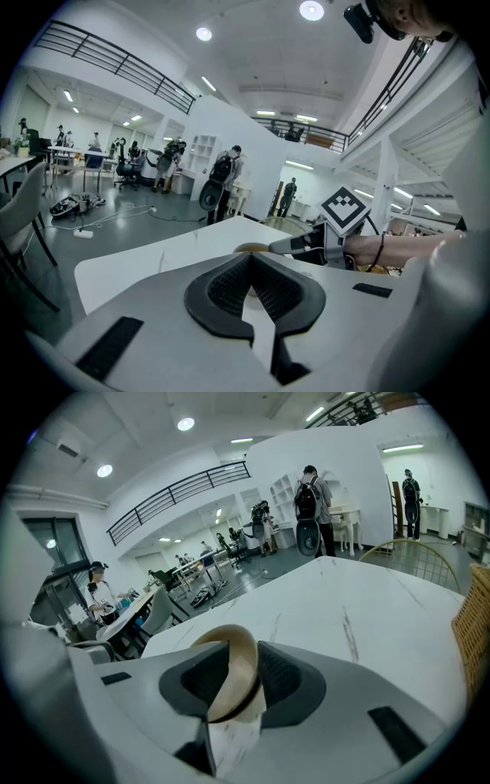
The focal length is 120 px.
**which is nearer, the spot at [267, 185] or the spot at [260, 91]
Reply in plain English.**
The nearer one is the spot at [267, 185].

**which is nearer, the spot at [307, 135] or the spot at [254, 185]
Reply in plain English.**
The nearer one is the spot at [254, 185].

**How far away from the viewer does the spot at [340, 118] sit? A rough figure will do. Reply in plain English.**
It's roughly 15 ft from the lens.

